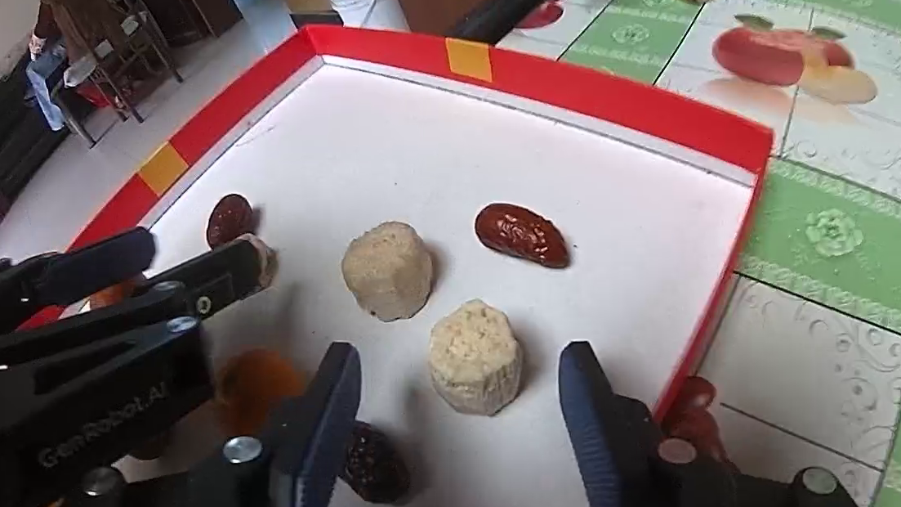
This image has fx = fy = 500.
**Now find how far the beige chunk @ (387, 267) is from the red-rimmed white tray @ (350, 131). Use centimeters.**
11.1 centimeters

